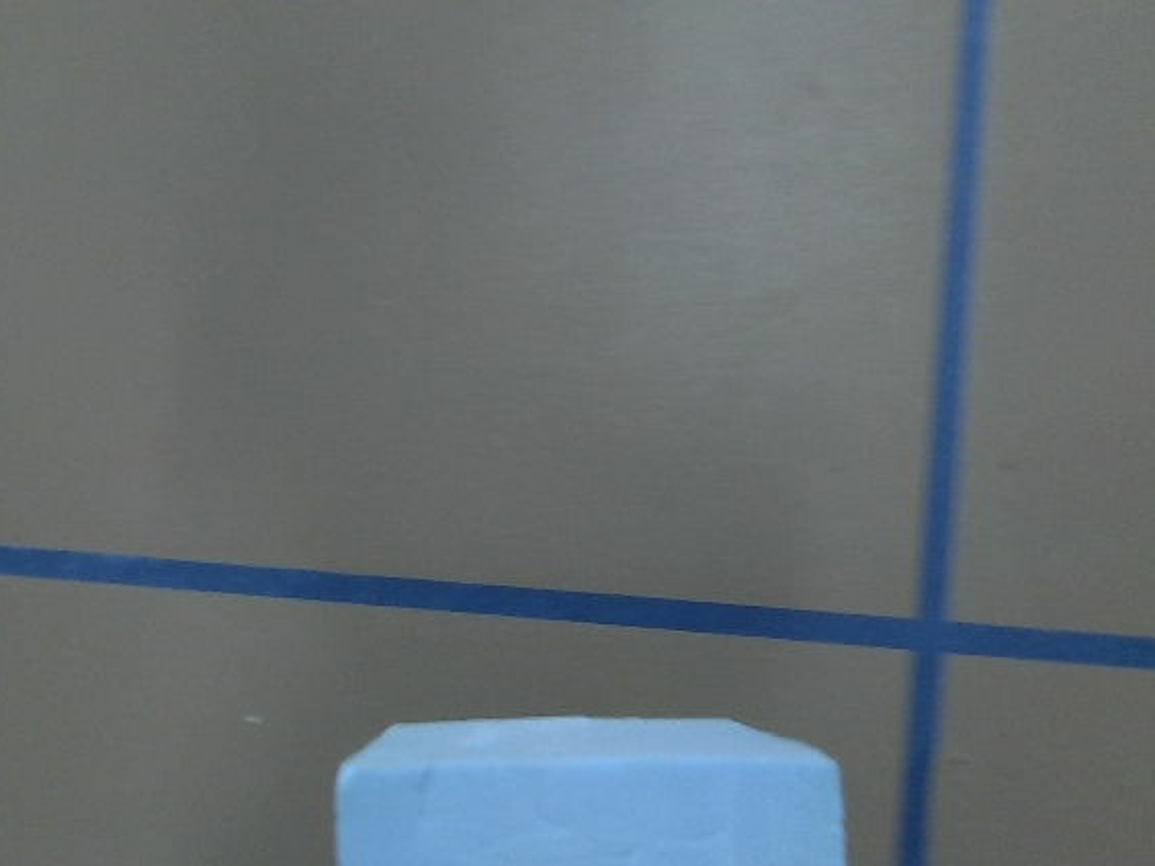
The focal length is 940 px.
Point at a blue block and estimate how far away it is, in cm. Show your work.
Pixel: (515, 850)
Edge pixels: (338, 850), (842, 850)
Size in the image = 842 − 338 = 504 px
Physical size ≈ 5.7 cm
Depth = focal length × physical size ÷ size in the image = 940 × 5.7 ÷ 504 = 10.6 cm
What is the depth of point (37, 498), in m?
0.314
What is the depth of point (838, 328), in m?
0.310
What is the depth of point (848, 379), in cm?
30.7
